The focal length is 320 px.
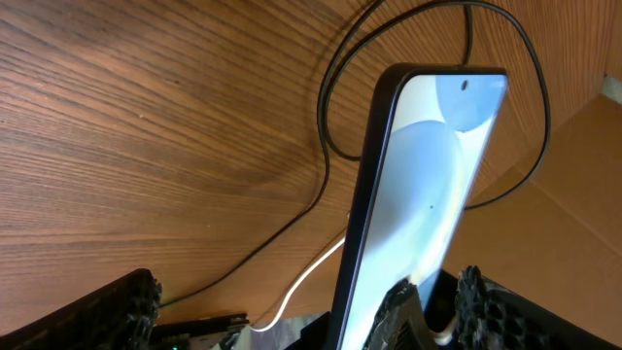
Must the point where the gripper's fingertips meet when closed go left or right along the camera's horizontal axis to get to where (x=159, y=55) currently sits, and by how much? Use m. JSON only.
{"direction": "left", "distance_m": 0.100}

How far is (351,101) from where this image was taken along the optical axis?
0.324 m

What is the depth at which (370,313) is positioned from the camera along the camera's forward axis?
13.1cm

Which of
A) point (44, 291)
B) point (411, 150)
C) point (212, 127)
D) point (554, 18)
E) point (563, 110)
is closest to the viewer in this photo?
point (411, 150)

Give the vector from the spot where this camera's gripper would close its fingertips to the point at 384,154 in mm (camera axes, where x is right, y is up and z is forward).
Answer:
(22, 40, -4)

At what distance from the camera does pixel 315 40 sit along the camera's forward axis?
25.4cm

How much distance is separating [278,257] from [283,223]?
0.090 metres

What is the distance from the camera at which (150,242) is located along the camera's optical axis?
334mm

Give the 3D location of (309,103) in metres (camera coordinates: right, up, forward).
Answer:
(-0.003, 0.068, 0.300)

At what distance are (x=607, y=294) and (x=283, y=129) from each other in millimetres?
687

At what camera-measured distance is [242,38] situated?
226 mm

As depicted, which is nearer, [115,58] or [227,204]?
[115,58]

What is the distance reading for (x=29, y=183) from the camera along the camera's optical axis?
228 millimetres

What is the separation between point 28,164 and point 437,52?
37.2 cm

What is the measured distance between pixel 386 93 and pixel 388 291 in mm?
85

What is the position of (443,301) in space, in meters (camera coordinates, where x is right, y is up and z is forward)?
(0.091, -0.087, 0.217)

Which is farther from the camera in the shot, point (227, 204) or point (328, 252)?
point (328, 252)

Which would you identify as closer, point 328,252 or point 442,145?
point 442,145

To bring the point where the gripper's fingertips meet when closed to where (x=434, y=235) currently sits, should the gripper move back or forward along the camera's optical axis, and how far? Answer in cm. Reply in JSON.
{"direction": "forward", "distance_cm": 4.5}

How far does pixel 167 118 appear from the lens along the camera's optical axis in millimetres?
243

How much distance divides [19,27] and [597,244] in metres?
0.854

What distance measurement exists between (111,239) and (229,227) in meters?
0.122

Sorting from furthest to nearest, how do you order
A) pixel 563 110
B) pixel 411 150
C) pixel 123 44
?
1. pixel 563 110
2. pixel 123 44
3. pixel 411 150

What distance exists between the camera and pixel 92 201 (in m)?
0.265

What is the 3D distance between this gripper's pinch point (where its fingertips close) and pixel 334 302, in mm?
30

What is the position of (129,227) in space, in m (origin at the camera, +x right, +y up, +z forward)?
(-0.177, -0.050, 0.304)

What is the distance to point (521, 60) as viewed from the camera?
42.2cm
